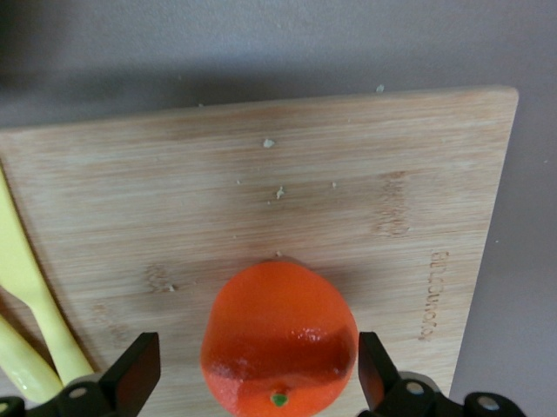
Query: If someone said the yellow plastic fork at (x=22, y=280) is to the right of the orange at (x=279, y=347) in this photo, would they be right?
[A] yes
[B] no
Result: B
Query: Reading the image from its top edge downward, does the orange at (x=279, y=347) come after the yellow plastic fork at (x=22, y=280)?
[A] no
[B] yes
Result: B
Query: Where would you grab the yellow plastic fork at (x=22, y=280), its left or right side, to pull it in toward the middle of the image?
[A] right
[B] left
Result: A
